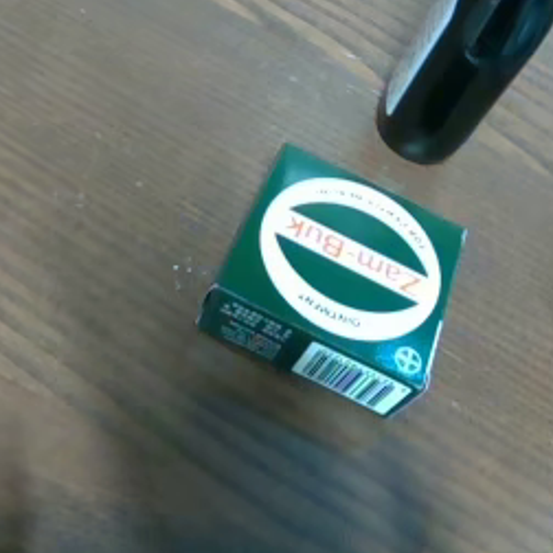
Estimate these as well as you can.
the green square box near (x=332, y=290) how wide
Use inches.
2.5 in
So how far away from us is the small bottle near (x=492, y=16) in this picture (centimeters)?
21.6 cm
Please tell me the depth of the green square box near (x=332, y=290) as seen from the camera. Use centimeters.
20.0 cm
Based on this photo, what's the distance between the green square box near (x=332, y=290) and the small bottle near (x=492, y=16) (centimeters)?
10.0 cm
